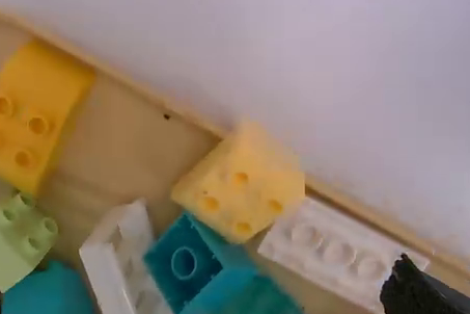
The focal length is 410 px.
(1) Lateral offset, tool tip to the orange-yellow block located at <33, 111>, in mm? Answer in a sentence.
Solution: The left/right displacement of the orange-yellow block located at <33, 111> relative to the tool tip is 57 millimetres to the left.
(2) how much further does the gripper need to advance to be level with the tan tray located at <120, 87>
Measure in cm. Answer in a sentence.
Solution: The fingertips would draw level with the tan tray located at <120, 87> after a forward move of 9.6 centimetres.
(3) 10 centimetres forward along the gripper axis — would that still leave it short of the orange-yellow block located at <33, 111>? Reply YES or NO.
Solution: NO
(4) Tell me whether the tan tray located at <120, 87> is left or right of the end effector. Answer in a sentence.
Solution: Measured against the claw, the tan tray located at <120, 87> lies left.
